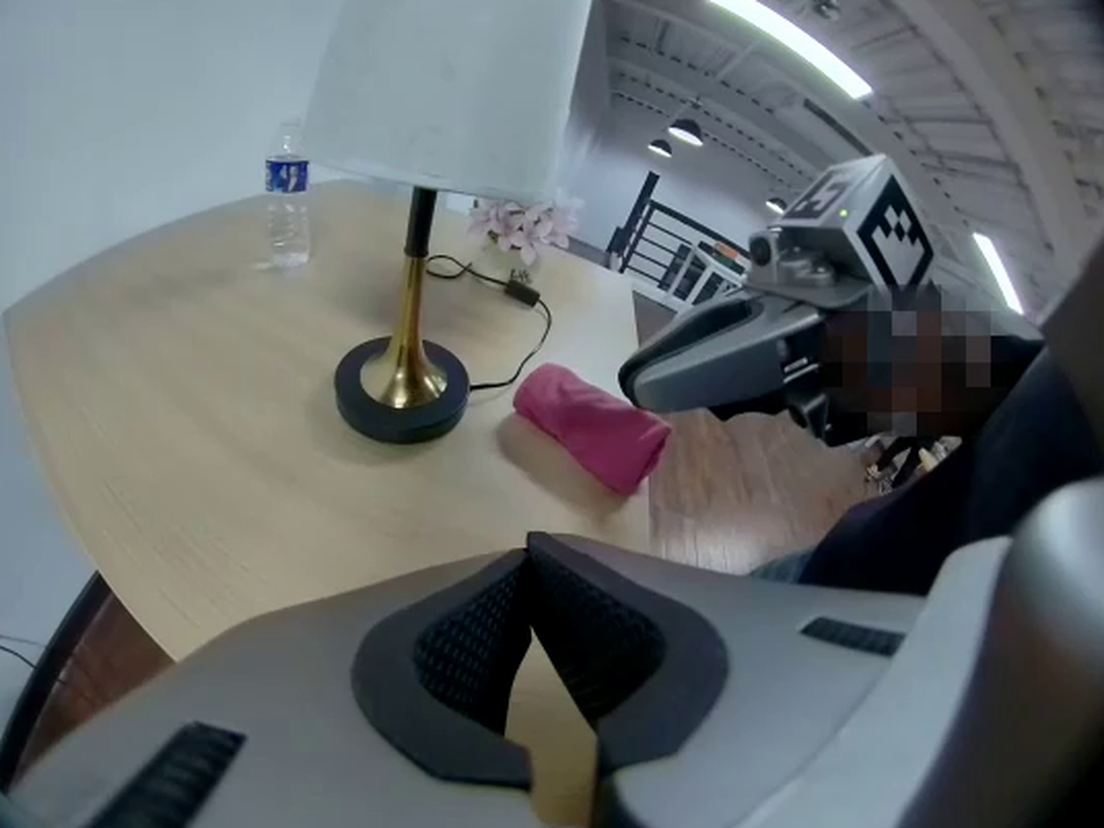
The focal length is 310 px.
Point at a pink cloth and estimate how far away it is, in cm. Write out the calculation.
Position in the image: (614, 439)
Endpoints: (517, 391), (655, 464)
Span in the image = √((655 - 517)² + (464 - 391)²) = 156 px
Real span ≈ 15.4 cm
Depth = focal length · real span / span in the image = 310 · 15.4 / 156 = 30.6 cm
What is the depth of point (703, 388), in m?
0.14
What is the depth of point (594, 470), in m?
0.30
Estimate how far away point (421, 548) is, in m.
0.20
